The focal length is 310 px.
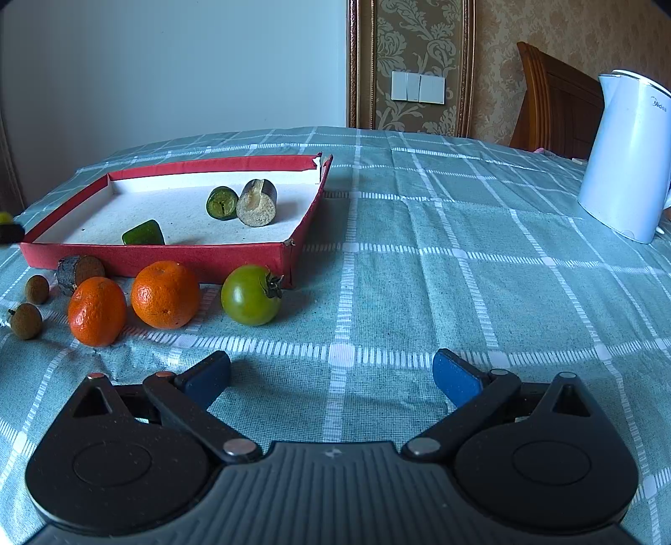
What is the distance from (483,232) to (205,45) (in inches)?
34.91

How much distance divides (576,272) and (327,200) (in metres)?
0.25

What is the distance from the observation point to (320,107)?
2.756 ft

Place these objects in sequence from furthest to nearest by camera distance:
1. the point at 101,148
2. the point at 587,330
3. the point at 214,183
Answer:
the point at 101,148 → the point at 214,183 → the point at 587,330

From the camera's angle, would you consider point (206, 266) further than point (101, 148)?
No

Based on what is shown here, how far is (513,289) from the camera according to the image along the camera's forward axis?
0.667 ft

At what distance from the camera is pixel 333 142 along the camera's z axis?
0.52m

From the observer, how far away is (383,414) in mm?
133

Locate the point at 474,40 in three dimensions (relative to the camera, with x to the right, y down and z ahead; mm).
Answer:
(440, -736, 687)

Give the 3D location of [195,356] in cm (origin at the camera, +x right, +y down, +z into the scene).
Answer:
(-7.4, 4.2, 15.6)

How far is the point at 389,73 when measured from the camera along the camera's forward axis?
0.73 meters

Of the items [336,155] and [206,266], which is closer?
[206,266]

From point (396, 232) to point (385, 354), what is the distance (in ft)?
0.44

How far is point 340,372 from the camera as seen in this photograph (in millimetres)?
153

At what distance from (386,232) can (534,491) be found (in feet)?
0.78

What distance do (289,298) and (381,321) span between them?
0.193 feet

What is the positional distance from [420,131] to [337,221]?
752 mm

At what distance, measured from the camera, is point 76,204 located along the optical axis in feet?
0.97

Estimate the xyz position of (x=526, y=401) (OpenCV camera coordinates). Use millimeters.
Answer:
(58, 37, 76)

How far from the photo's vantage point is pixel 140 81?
66.6 centimetres

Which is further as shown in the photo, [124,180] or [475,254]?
[124,180]

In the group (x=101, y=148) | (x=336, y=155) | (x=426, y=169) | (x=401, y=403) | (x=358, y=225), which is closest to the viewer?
(x=401, y=403)

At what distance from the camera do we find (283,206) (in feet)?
0.99
